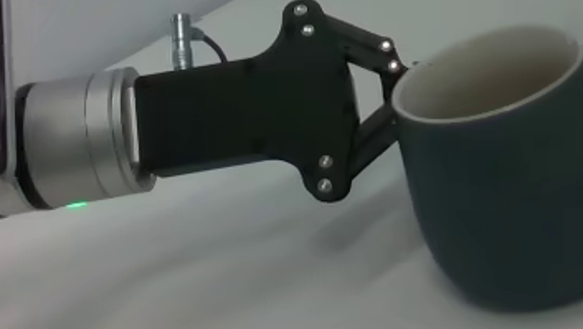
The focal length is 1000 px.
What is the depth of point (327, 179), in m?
0.431
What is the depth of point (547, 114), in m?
0.373
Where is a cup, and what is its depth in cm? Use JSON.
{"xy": [535, 174], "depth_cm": 37.4}
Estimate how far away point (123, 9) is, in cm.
88.2
